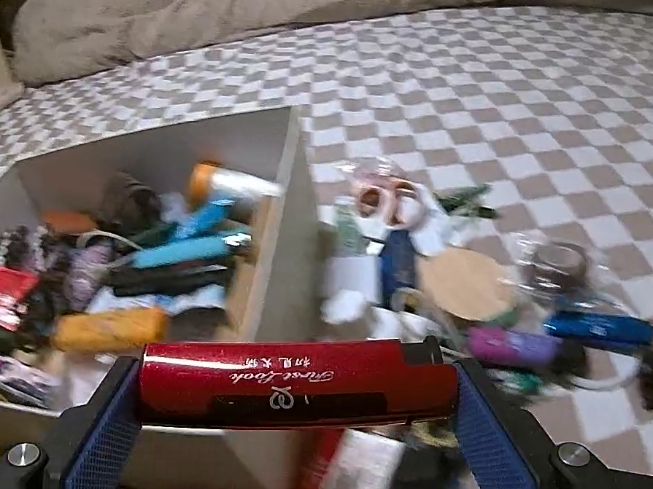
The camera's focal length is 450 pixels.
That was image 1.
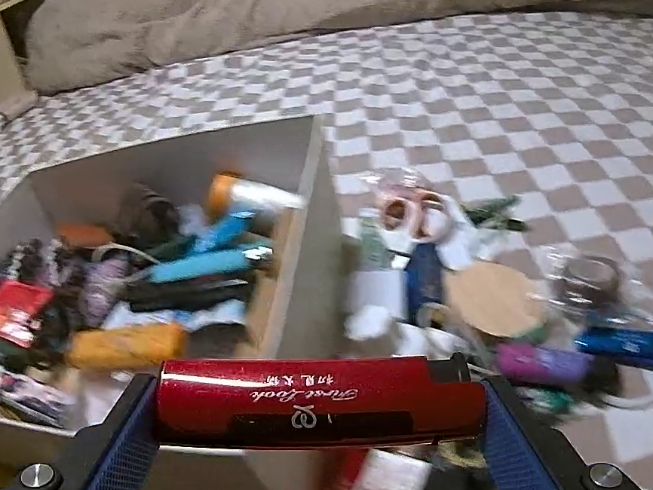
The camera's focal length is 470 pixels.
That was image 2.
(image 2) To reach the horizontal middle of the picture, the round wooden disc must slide left.
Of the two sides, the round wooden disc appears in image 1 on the right.
